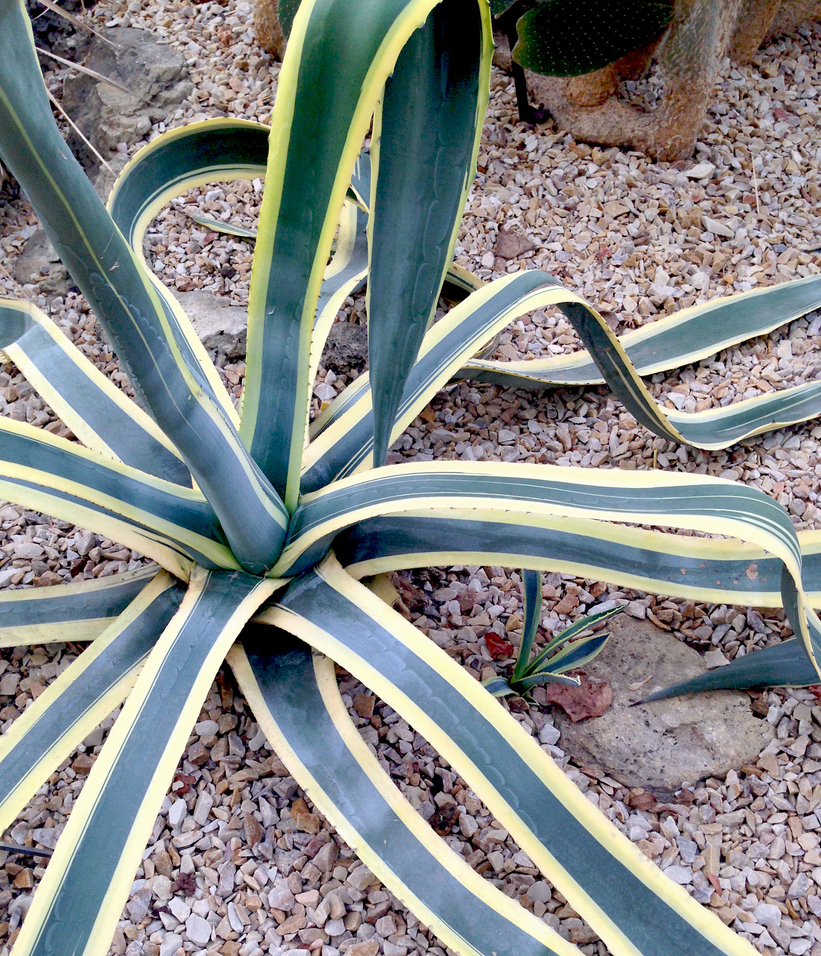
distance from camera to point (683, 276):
5.8 feet
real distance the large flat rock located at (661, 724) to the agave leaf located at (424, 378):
1.5 feet
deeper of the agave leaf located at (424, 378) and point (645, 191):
point (645, 191)
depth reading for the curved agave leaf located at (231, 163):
4.9 feet
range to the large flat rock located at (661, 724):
4.4 feet
